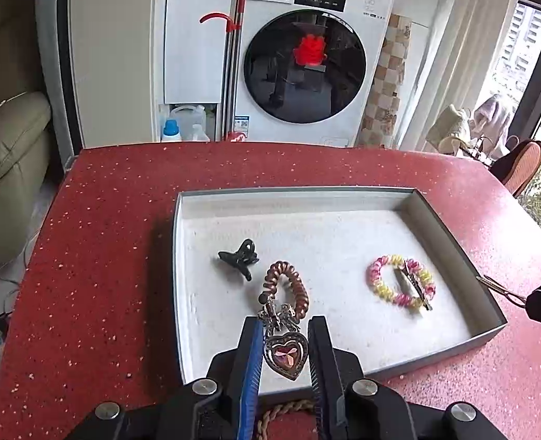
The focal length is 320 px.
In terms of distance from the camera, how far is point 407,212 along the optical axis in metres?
0.40

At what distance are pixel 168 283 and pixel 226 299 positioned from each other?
58 millimetres

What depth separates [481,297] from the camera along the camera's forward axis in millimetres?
274

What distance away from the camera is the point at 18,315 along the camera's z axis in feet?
0.74

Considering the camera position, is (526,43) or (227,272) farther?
(526,43)

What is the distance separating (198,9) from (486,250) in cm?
118.1

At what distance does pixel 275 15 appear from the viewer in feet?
3.35

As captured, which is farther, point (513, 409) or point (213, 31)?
point (213, 31)

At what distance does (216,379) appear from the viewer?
0.09 meters

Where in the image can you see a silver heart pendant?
(284, 354)

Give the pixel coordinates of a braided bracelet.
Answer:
(264, 422)

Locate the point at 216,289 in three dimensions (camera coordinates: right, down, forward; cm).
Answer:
(-4.9, 6.2, 27.9)

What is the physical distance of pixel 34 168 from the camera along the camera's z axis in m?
0.78

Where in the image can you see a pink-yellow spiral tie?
(374,272)

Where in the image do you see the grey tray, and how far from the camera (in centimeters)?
(454, 253), 32.0 centimeters

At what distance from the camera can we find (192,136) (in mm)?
1196

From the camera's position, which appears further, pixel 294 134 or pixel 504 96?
pixel 294 134

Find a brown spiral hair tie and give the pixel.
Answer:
(298, 285)

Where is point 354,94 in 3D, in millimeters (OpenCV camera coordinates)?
(360, -553, 1293)

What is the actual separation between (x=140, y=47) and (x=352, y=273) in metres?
0.86

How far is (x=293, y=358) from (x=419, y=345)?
0.625ft

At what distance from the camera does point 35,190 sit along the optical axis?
79.0 cm
